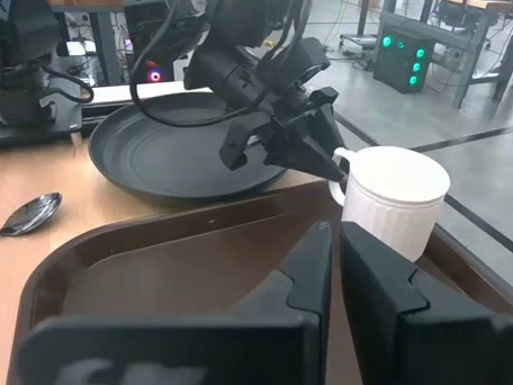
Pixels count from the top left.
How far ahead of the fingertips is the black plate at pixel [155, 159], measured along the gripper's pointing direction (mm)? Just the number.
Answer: 346
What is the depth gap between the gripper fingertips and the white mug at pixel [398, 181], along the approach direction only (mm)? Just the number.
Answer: 193
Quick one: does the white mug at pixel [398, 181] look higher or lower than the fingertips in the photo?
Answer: higher
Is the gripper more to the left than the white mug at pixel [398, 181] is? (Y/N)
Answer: Y
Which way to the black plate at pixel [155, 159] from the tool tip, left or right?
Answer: left
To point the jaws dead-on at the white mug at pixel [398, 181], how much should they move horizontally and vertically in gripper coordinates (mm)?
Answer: 69 right, 54 down
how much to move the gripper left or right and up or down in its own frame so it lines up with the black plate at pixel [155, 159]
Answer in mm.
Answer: 200 left, 81 down
